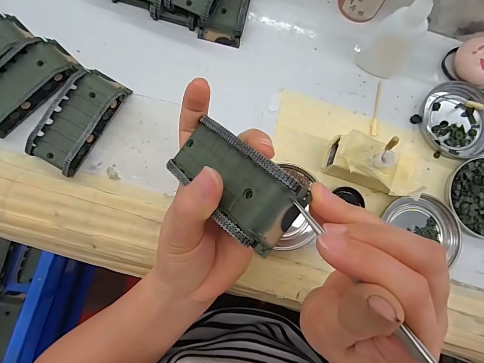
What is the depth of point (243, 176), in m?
0.160
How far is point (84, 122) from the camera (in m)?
0.262
